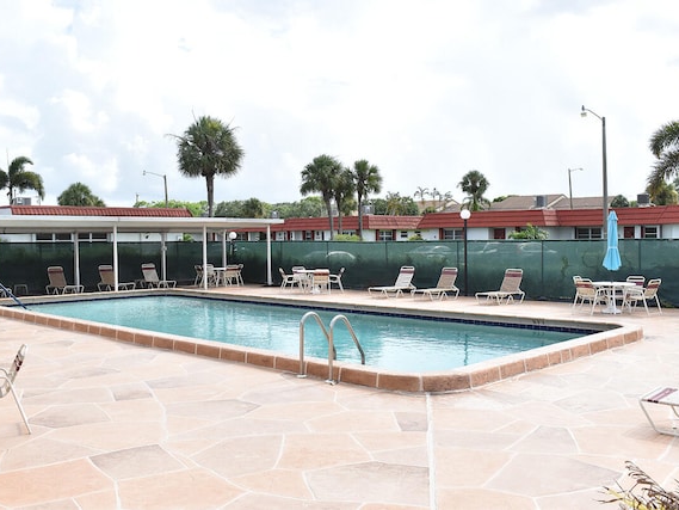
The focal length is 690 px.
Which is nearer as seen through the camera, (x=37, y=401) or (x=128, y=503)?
(x=128, y=503)

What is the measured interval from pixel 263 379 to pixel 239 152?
2963cm

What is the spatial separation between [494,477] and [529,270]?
39.9 feet

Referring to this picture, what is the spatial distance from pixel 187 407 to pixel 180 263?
17749 millimetres

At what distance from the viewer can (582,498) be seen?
3874 millimetres

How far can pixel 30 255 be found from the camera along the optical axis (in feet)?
65.8

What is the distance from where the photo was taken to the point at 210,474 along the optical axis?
14.2ft

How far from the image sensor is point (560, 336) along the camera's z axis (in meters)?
11.5

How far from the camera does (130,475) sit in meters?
4.29

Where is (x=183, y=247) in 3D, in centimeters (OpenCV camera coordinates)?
(-530, -24, 2318)

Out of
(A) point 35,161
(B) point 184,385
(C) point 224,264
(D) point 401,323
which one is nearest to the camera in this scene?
(B) point 184,385

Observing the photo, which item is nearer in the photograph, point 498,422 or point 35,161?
point 498,422

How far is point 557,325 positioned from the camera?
11.7 metres

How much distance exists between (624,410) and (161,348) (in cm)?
588

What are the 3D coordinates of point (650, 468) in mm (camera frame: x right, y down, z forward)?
(1950, 1338, 4323)

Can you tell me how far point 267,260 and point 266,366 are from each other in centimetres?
1431

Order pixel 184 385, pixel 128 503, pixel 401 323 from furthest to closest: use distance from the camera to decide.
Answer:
pixel 401 323 > pixel 184 385 > pixel 128 503

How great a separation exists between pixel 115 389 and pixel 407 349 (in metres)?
5.13

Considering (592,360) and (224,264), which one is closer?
(592,360)

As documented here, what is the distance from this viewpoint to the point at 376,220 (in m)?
43.6

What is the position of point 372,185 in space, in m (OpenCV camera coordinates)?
(2.10, -4.36, 43.28)

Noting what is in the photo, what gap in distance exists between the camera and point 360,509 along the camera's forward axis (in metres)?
3.79

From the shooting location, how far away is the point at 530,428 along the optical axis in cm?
530
